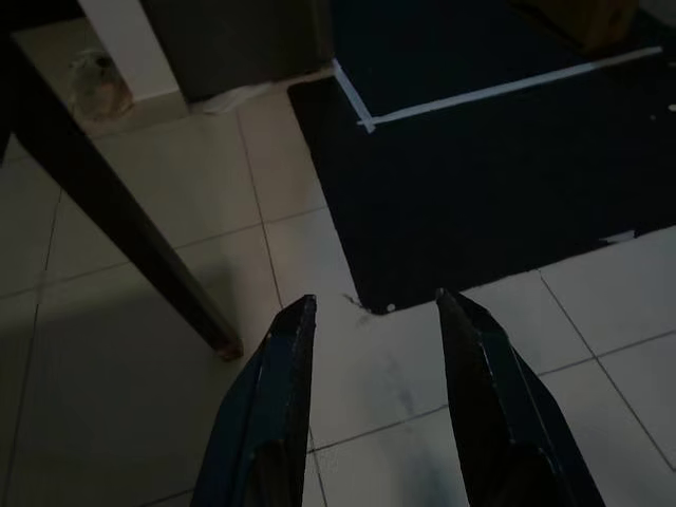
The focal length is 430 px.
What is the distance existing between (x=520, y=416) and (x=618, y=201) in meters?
1.124

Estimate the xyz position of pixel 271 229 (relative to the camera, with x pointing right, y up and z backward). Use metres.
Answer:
(-0.169, 0.053, -1.050)

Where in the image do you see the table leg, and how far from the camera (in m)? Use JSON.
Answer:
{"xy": [116, 232], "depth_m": 0.513}

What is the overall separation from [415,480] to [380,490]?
6.0cm

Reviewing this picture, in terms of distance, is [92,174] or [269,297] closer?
[92,174]

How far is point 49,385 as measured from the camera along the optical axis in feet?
2.880

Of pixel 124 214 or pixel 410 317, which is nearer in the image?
pixel 124 214

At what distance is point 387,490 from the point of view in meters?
0.708

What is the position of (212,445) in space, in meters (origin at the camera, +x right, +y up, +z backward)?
(-0.021, -0.031, -0.069)

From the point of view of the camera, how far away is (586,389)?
774mm

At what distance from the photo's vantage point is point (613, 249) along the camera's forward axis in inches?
36.64

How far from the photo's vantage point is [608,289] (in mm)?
878

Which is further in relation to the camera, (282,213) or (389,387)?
(282,213)

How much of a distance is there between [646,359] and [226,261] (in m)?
0.872

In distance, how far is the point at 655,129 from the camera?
1.129 metres

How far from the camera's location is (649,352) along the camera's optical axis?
0.802 m

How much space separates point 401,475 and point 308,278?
0.431m

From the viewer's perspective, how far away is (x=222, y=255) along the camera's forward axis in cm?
102.0
